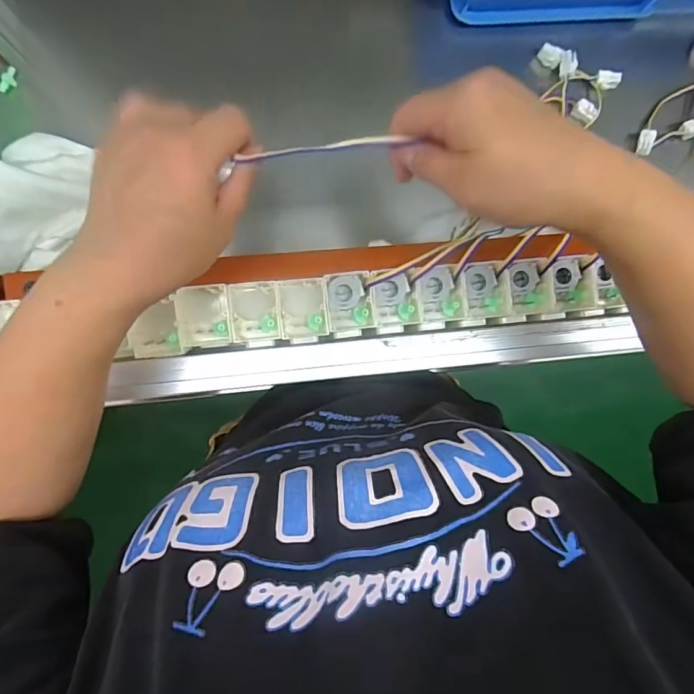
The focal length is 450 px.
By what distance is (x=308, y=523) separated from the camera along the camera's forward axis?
21.3cm

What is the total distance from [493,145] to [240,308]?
218 mm

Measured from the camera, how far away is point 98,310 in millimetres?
216

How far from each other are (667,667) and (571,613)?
3.1 cm

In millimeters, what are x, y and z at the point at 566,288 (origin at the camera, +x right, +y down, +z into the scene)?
(176, -47, 360)

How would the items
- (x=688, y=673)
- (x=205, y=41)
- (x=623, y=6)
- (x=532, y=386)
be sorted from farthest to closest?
(x=532, y=386), (x=205, y=41), (x=623, y=6), (x=688, y=673)

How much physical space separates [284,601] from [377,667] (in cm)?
4.5

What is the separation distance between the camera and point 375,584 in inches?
7.44

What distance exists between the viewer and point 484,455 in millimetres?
235

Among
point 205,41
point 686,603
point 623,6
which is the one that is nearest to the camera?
point 686,603

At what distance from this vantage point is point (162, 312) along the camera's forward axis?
12.88 inches

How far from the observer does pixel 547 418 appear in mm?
1266

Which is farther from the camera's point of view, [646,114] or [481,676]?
[646,114]

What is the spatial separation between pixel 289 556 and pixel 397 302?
204 millimetres

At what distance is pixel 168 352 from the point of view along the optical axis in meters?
0.33

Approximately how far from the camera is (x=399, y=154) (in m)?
0.25

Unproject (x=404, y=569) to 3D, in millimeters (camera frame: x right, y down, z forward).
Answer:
(25, 97, 196)

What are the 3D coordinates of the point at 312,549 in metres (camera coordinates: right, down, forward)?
(-0.016, 0.092, 0.204)

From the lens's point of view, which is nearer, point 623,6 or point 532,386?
point 623,6

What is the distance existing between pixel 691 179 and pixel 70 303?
628 mm

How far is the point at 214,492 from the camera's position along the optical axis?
23.2 cm

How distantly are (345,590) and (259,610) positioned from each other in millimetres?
36
